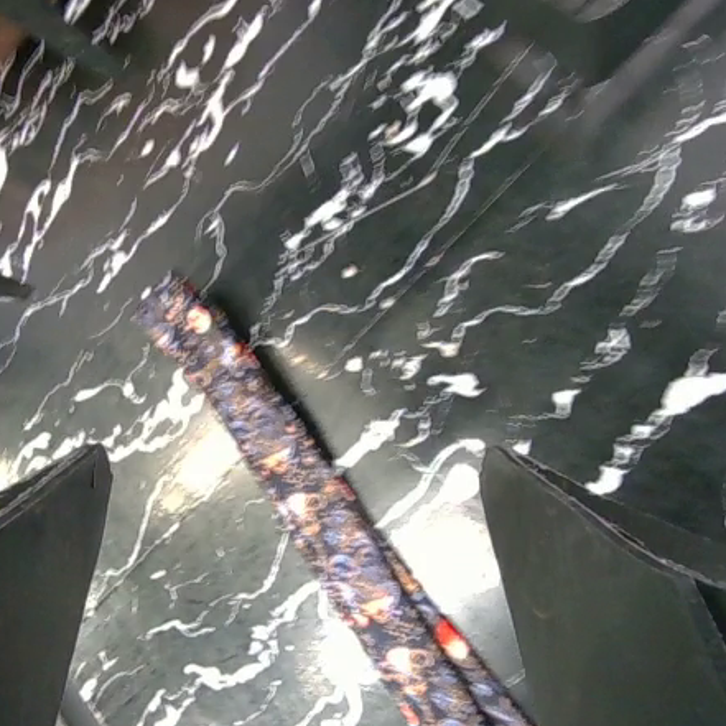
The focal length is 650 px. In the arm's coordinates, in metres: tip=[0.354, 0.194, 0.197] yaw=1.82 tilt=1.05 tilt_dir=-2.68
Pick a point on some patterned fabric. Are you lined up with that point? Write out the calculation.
Patterned fabric: pixel (461, 713)
Spot straight below the gripper: (429, 460)
Gap right in the picture ~ 0.011 m
Gap up in the picture ~ -0.117 m
Picture right, in the arm's axes = (cos(yaw), sin(yaw)) = (cos(1.82), sin(1.82)) = (-0.247, 0.969)
Picture up, in the arm's axes = (-sin(yaw), cos(yaw)) = (-0.969, -0.247)
Move = gap right * picture right + gap up * picture up = 0.011 * (-0.247, 0.969) + (-0.117) * (-0.969, -0.247) = (0.111, 0.040) m
Goal = tip + move = (0.354, 0.194) + (0.111, 0.040) = (0.465, 0.234) m
Distance to move = sqrt(0.111**2 + 0.040**2) = 0.118 m
Lined up (within 0.02 m)? 0.118 >= 0.02, so no
